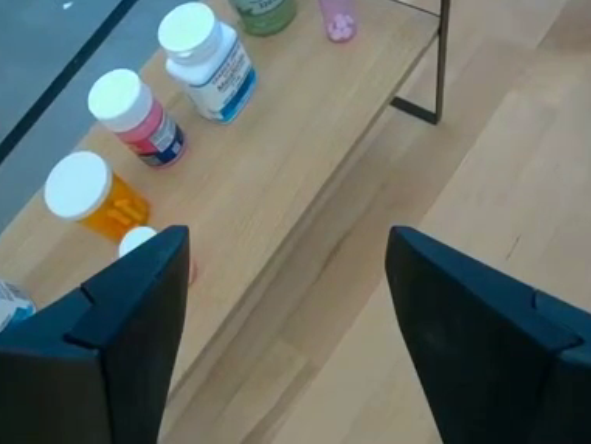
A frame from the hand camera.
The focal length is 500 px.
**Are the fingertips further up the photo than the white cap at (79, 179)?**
No.

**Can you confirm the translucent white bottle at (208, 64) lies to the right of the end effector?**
No

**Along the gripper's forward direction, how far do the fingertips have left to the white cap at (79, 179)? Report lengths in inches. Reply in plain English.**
Ignoring sideways offset, the white cap at (79, 179) is ahead of the fingertips along the gripper's pointing direction by 7.9in.

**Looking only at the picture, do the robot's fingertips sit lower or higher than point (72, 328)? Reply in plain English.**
In the picture, the robot's fingertips appear higher than point (72, 328).

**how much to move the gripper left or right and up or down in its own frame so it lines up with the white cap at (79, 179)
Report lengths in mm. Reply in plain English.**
Aligning the claw with the white cap at (79, 179) in the gripper's own frame takes 113mm left and 59mm down.

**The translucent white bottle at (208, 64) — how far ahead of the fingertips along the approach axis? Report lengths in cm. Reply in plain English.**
The along-axis distance from the fingertips to the translucent white bottle at (208, 64) works out to 23.8cm.

